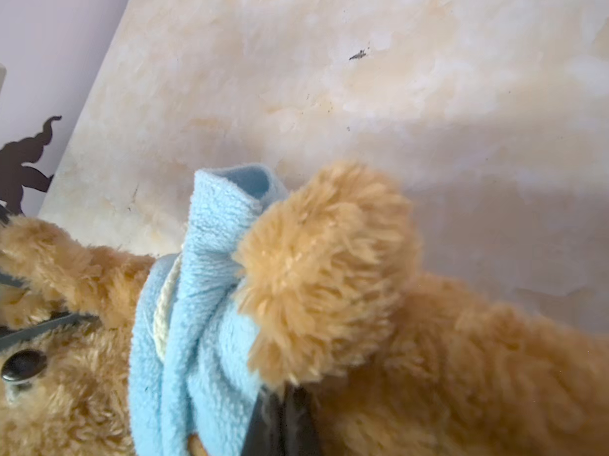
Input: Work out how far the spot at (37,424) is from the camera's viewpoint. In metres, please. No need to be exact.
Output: approx. 0.14 metres
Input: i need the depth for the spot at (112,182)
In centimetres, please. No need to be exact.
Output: approx. 42 centimetres
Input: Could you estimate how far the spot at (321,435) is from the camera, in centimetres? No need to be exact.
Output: approx. 9 centimetres
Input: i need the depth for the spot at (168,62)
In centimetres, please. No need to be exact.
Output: approx. 42 centimetres
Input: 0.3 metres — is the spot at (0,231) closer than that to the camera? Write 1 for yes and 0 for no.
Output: 1
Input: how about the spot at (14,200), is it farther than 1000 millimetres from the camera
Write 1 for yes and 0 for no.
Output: 0
